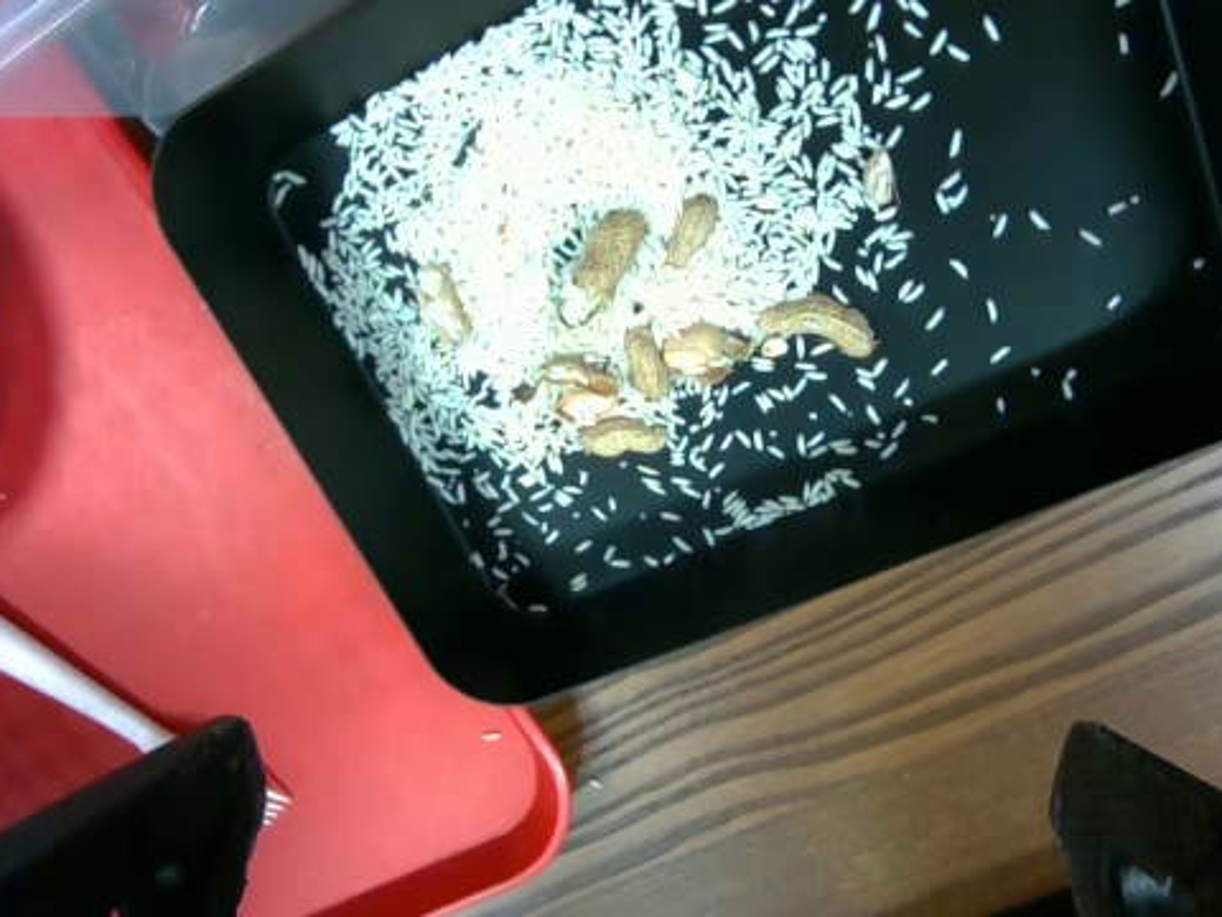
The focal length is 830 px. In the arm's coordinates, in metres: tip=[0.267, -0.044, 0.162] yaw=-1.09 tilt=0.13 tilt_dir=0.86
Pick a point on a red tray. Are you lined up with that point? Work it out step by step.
Red tray: at (146, 538)
Where the gripper would land: (686, 407)
Offset right in the image ≈ -0.187 m
Offset up in the image ≈ -0.052 m
Image right, in the arm's axes = (cos(yaw), sin(yaw)) = (cos(-1.09), sin(-1.09)) = (0.462, -0.887)
Image up, in the arm's axes = (-sin(yaw), cos(yaw)) = (0.887, 0.462)
Move = offset right * image right + offset up * image up = -0.187 * (0.462, -0.887) + (-0.052) * (0.887, 0.462) = (-0.133, 0.142) m
Target = tip + move = (0.267, -0.044) + (-0.133, 0.142) = (0.134, 0.098) m
Length of the move = sqrt((-0.133)^2 + 0.142^2) = 0.195 m
Lined up (within 0.02 m)? 0.195 >= 0.02, so no
